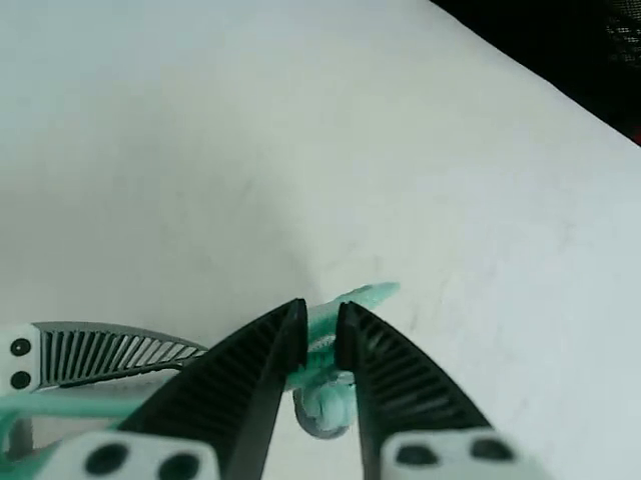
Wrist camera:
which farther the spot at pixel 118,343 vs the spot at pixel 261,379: the spot at pixel 118,343
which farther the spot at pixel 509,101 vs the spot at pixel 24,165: the spot at pixel 509,101
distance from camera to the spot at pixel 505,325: 35.2 cm
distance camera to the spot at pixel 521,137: 40.2 cm
